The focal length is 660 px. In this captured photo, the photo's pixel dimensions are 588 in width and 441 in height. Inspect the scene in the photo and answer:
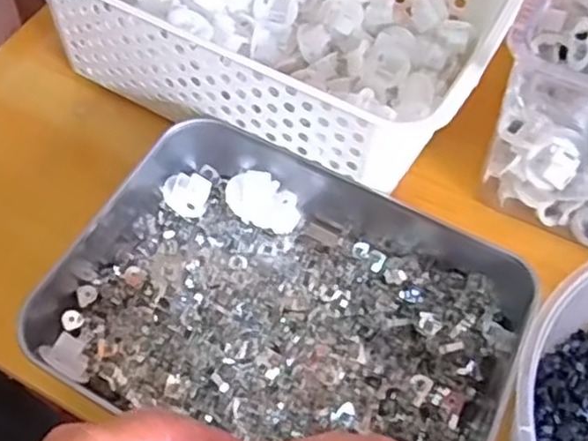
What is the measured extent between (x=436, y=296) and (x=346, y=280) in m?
0.056

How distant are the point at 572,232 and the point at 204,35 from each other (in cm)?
28.8

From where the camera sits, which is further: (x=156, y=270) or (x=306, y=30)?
(x=306, y=30)

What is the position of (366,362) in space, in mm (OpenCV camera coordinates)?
(42, 85, 409)

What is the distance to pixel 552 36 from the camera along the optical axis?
1.624 ft

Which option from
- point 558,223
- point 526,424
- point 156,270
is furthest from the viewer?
point 558,223

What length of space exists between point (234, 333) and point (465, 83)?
0.657 ft

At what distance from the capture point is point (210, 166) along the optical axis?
0.469 m

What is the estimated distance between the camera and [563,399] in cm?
39.5

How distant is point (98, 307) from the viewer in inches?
15.76

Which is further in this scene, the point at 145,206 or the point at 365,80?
the point at 365,80

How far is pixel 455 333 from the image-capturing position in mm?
417

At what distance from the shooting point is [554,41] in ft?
1.624

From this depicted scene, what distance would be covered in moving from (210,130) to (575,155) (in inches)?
9.11

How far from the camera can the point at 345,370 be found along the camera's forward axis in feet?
1.325

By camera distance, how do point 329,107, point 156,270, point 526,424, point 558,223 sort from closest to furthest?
1. point 526,424
2. point 329,107
3. point 156,270
4. point 558,223

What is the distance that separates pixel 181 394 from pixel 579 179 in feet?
0.925

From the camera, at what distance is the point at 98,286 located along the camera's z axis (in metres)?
0.406

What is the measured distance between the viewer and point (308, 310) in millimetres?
425

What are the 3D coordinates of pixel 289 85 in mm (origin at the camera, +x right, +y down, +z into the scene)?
(-3, -78, 388)

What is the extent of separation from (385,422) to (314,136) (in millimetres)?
173

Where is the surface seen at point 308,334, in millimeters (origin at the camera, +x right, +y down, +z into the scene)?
(8, 70, 415)

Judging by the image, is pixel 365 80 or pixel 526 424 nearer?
pixel 526 424
